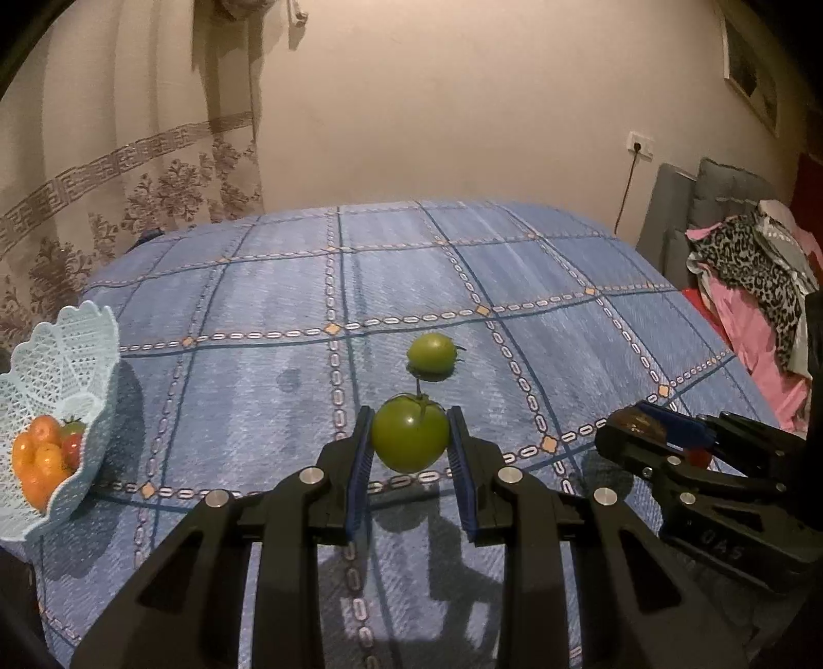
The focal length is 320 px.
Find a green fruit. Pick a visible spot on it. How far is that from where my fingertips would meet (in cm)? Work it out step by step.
Where the fingertips would meet: at (408, 420), depth ~ 13.1 cm
Green fruit: at (410, 428), depth ~ 10.3 cm
Ahead = object depth - fingertip depth = 10.3 - 13.1 = -2.8 cm
Right of the fingertips ~ 0.1 cm
Down from the fingertips ~ -0.5 cm
Straight-line distance = sqrt(ahead**2 + right**2 + down**2) = sqrt((-2.8)**2 + 0.1**2 + (-0.5)**2) = 2.8 cm
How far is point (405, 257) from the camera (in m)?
0.324
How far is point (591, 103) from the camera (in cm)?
82.2
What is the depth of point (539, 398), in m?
0.202
